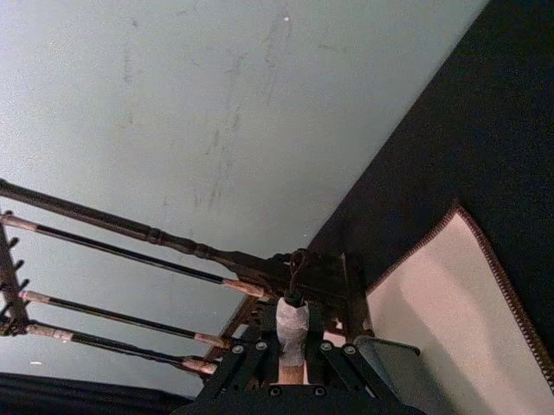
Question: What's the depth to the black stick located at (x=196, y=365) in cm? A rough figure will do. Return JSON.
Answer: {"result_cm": 44}

